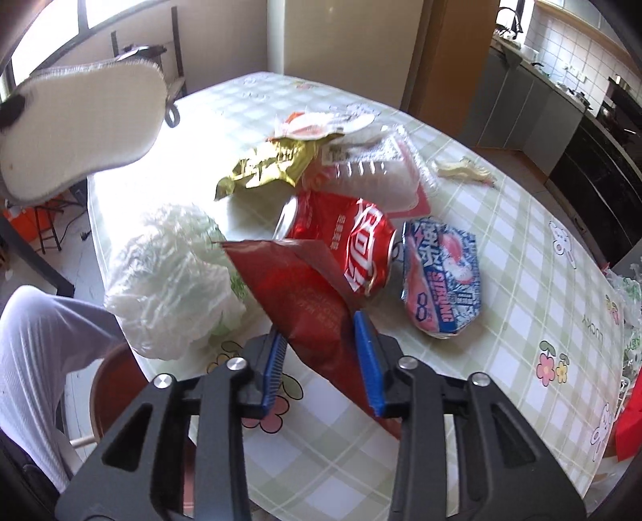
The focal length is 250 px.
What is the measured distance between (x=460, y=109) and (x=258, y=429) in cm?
124.7

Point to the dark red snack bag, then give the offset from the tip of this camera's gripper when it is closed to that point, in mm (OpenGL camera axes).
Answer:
(309, 305), offset (-6, 15, 22)

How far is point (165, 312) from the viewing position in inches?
5.10

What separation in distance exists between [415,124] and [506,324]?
1.327ft

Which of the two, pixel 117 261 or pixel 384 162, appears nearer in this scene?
pixel 117 261

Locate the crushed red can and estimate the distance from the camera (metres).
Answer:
(341,245), 0.209 metres

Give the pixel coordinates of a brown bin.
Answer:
(116, 385)

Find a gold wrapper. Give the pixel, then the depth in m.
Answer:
(273, 164), 0.216 m

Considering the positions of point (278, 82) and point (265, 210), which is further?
point (278, 82)

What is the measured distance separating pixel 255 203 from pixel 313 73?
0.644 meters

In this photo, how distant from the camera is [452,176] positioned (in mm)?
329

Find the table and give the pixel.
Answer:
[542, 257]

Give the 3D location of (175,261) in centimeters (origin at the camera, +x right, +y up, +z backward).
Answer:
(-9.8, -0.3, -14.7)

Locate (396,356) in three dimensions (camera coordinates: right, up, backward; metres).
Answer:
(0.029, -0.038, -0.085)

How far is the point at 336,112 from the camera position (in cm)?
42.1

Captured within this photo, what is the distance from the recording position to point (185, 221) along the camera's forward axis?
0.581 feet

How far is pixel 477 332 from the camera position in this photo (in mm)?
199

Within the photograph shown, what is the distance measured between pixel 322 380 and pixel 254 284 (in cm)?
11.8

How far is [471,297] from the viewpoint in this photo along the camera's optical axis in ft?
0.640

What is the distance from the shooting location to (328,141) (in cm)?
22.6

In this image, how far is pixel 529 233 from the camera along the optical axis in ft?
0.927

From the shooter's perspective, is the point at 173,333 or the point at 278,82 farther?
the point at 278,82

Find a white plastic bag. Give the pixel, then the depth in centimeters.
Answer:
(173, 277), 14.2 centimeters
